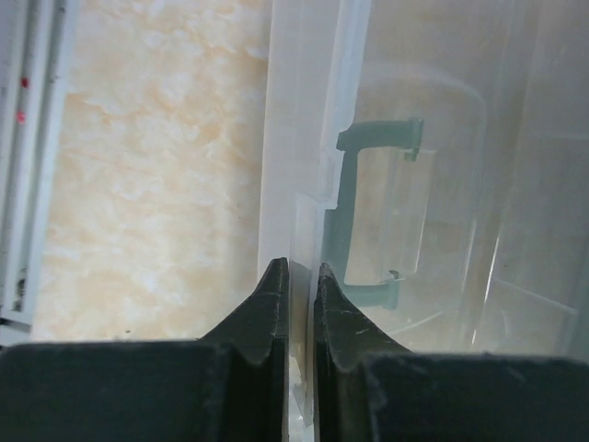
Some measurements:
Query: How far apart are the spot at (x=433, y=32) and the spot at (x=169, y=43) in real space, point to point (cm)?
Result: 19.3
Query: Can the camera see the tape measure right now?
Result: nope
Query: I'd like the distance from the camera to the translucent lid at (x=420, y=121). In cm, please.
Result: 29.6
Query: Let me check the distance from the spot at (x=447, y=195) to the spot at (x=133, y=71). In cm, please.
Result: 25.8
